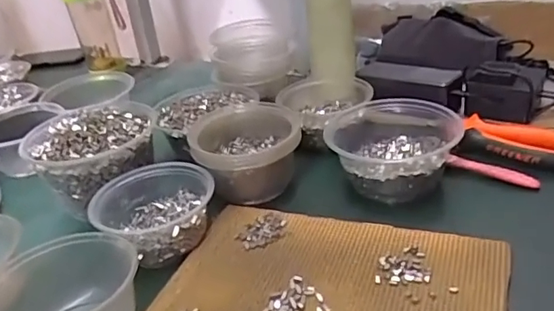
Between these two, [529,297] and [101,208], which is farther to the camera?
[529,297]

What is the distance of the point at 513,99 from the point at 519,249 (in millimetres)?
171

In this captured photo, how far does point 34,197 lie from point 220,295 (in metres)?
0.302

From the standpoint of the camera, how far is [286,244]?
0.459m

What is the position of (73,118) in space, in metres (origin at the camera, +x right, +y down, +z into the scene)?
(-0.225, -0.041, 0.567)

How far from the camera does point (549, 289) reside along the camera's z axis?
521 millimetres

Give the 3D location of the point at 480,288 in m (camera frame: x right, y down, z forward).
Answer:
(0.153, 0.100, 0.387)

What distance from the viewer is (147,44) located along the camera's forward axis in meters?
0.968

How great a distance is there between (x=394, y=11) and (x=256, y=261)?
1.640ft

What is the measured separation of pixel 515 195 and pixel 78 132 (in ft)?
1.482

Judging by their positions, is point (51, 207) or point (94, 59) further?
point (94, 59)

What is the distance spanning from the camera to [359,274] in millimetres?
419

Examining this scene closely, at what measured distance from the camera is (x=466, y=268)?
15.95 inches

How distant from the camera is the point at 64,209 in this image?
1.851 feet

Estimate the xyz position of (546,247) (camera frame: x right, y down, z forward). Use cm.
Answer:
(27.2, 9.3, 51.7)

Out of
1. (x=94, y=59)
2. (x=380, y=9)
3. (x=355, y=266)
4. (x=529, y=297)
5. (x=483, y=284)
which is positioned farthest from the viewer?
(x=94, y=59)

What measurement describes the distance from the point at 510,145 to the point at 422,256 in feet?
0.635

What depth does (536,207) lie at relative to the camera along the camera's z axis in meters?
0.513

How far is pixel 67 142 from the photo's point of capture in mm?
533

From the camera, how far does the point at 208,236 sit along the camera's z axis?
1.592ft

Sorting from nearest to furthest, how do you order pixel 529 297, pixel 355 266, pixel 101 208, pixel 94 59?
pixel 355 266
pixel 101 208
pixel 529 297
pixel 94 59

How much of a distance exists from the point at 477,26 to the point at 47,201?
0.596m

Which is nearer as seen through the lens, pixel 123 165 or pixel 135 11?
pixel 123 165
